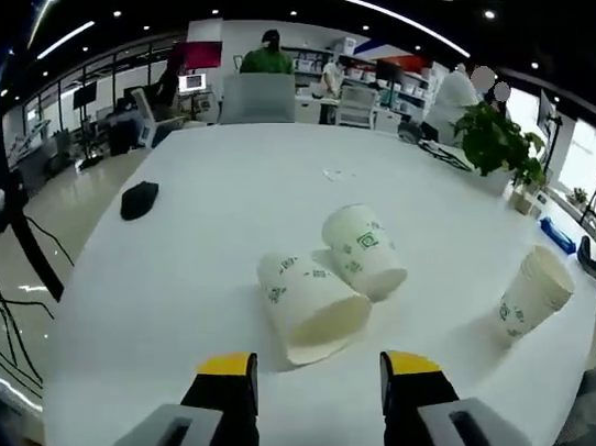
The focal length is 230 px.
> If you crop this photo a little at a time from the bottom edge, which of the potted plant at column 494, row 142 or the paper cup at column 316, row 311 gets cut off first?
the paper cup
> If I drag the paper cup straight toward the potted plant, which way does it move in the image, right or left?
right
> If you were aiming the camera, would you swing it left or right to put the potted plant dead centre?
right
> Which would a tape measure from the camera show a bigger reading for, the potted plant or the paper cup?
the potted plant
